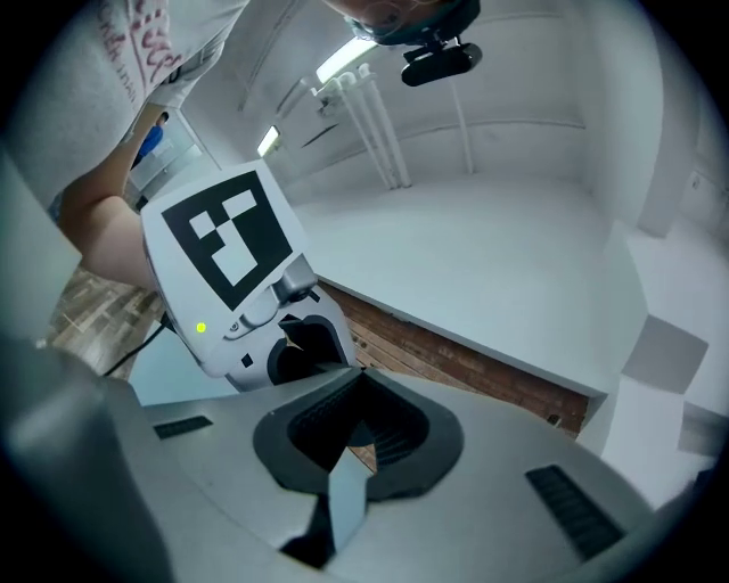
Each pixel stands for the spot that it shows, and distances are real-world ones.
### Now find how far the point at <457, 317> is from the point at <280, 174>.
4480 millimetres.

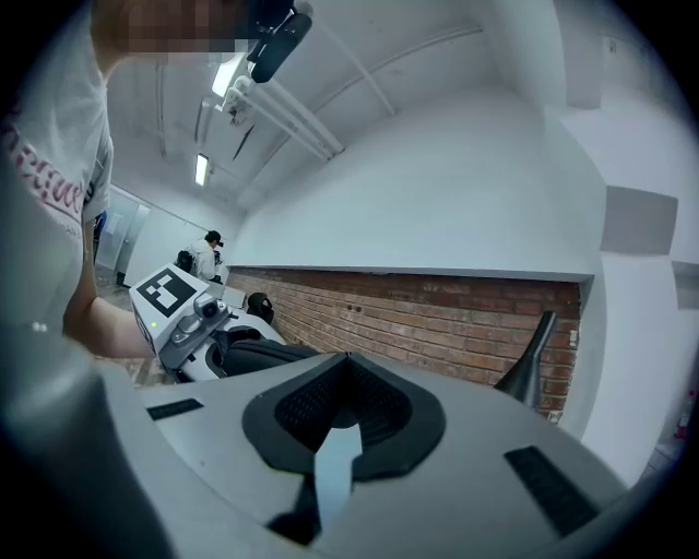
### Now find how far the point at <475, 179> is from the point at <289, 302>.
1639 millimetres.

